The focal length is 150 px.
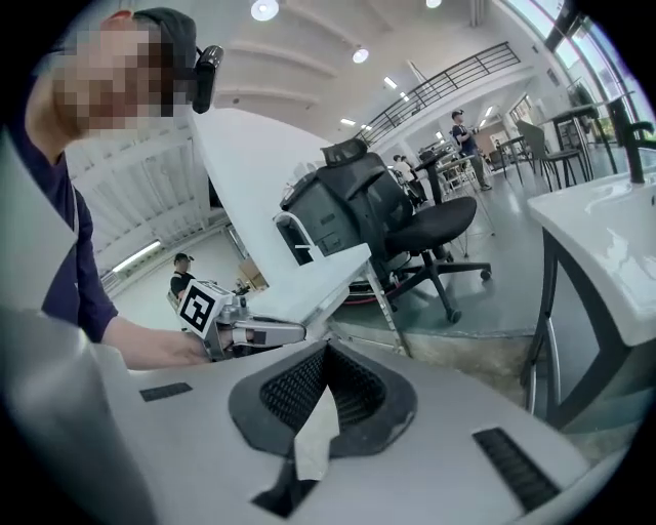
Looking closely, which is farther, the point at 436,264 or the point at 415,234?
the point at 436,264

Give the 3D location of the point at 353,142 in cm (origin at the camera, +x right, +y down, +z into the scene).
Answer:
(16.8, -86.4, 90.0)

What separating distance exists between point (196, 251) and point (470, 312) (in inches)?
188.87

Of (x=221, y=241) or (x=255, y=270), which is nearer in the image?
(x=255, y=270)

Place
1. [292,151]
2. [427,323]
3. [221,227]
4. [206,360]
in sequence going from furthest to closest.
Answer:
[221,227], [292,151], [427,323], [206,360]

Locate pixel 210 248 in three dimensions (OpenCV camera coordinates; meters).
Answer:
(-3.005, -0.463, 3.392)

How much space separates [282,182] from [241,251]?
140.3cm

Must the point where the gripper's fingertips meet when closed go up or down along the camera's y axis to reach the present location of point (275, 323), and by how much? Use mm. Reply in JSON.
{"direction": "down", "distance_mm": 38}

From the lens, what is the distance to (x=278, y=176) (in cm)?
217.5

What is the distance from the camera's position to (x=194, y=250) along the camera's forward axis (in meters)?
3.164

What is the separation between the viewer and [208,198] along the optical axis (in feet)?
7.484

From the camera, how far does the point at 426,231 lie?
1.687 feet

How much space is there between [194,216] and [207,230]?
0.600 m

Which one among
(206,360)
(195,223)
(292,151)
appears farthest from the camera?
(195,223)

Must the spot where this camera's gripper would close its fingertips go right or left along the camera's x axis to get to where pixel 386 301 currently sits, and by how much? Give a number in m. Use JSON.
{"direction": "right", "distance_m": 0.280}

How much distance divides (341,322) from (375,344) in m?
0.301

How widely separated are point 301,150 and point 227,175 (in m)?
2.231

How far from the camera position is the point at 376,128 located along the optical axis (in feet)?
14.003

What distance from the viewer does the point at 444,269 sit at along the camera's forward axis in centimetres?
75.2

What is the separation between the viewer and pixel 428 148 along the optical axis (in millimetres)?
3774

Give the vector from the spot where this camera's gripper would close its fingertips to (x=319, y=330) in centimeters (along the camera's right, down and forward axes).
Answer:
(-6.7, 44.8, 106.1)

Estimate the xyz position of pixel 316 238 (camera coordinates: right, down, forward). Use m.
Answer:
(-0.097, -0.219, 1.184)

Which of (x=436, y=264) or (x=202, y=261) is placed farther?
(x=202, y=261)

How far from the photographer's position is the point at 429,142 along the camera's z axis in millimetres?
3706

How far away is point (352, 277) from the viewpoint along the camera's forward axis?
0.560 meters

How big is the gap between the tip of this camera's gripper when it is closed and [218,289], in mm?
217

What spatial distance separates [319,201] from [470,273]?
1.071m
